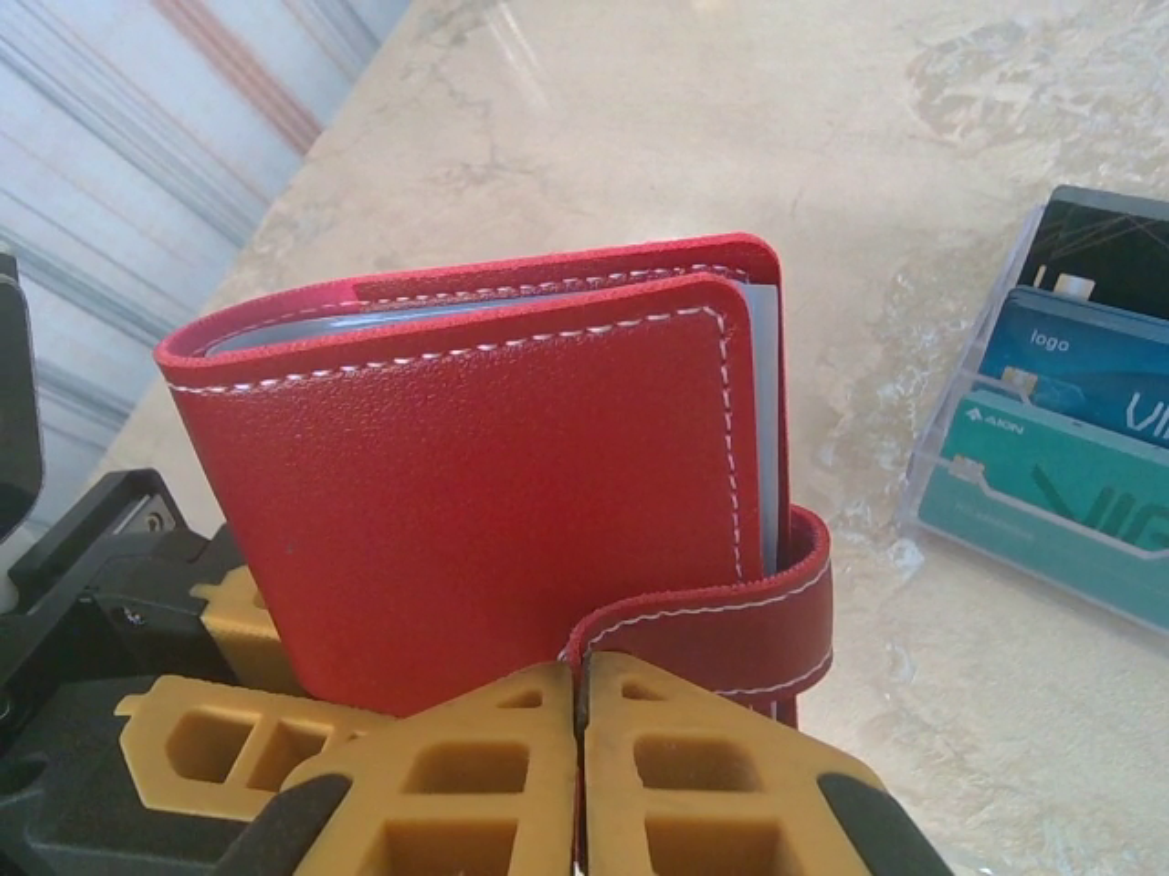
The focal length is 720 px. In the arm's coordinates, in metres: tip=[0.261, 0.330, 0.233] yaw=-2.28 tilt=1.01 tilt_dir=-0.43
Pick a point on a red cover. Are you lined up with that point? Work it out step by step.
Red cover: at (461, 493)
Spot straight below the gripper: (816, 770)
Gap right in the picture ≈ -0.006 m
Gap up in the picture ≈ 0.020 m
Picture right, in the arm's axes = (cos(yaw), sin(yaw)) = (cos(-2.28), sin(-2.28)) = (-0.651, -0.759)
Picture up, in the arm's axes = (-sin(yaw), cos(yaw)) = (0.759, -0.651)
Move = gap right × picture right + gap up × picture up = -0.006 × (-0.651, -0.759) + 0.020 × (0.759, -0.651) = (0.019, -0.008) m
Goal = tip + move = (0.261, 0.330) + (0.019, -0.008) = (0.280, 0.322) m
Distance to move = √(0.019² + (-0.008)²) = 0.021 m
Lined up (within 0.02 m)? 0.021 ≥ 0.02, so no
